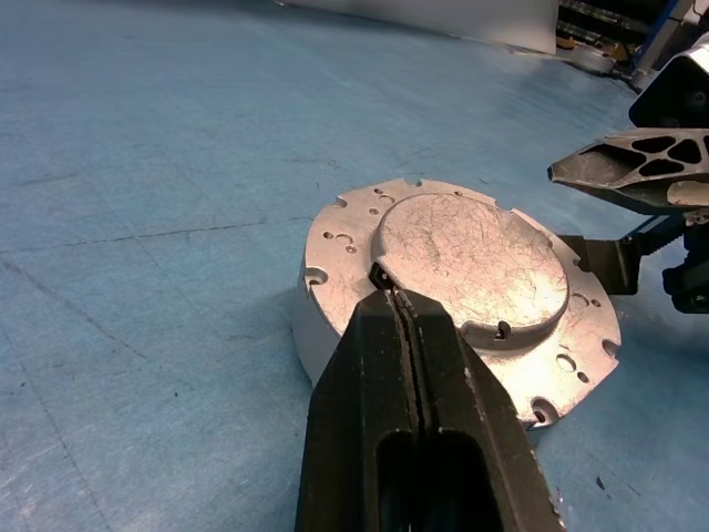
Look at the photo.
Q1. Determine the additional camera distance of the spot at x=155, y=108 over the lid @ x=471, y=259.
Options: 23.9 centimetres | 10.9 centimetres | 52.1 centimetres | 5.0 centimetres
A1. 10.9 centimetres

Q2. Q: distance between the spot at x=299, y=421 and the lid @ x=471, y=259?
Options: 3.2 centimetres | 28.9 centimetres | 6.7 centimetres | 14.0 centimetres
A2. 6.7 centimetres

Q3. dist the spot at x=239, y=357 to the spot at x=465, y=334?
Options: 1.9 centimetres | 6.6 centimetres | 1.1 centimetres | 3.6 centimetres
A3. 6.6 centimetres

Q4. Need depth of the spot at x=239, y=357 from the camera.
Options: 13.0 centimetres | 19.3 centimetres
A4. 13.0 centimetres

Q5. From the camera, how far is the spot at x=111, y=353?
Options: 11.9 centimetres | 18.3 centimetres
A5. 11.9 centimetres

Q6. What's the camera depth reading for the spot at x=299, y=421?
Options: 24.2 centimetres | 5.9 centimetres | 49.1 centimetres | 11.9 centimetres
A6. 11.9 centimetres

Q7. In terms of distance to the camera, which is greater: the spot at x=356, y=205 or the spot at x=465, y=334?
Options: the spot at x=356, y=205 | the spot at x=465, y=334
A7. the spot at x=356, y=205

